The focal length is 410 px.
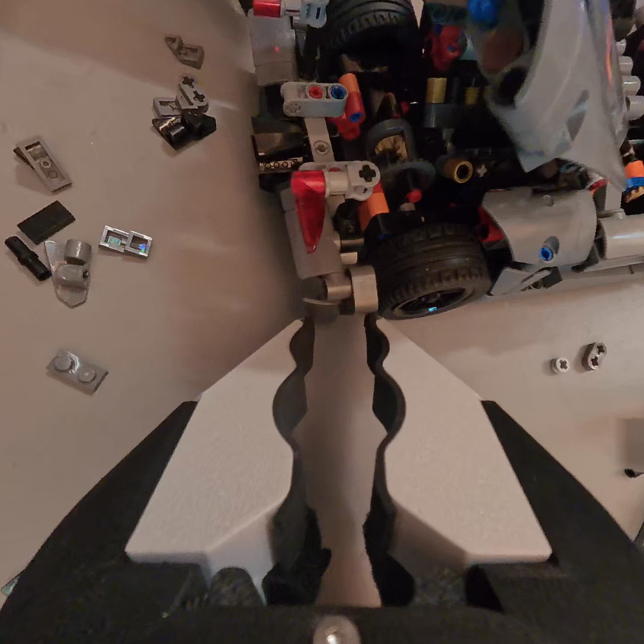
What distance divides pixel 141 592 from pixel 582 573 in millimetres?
64

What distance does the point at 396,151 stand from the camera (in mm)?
151

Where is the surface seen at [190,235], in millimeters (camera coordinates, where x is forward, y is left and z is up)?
(164, 50, 32)

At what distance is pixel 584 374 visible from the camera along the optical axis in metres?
0.187

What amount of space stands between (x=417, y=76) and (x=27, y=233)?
6.03 inches

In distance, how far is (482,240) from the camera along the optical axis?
0.142 metres

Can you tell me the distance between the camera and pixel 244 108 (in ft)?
0.611

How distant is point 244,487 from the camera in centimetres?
7.1

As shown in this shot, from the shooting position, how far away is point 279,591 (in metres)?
0.133

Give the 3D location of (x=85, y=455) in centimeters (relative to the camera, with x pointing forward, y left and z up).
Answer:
(13.4, 7.8, -4.5)

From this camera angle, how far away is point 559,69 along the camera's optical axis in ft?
0.211

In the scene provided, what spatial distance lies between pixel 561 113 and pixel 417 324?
4.39 inches

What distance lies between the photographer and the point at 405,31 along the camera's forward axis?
160mm

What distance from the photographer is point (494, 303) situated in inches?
7.34

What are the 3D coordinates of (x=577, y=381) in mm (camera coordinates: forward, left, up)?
(185, -121, -29)
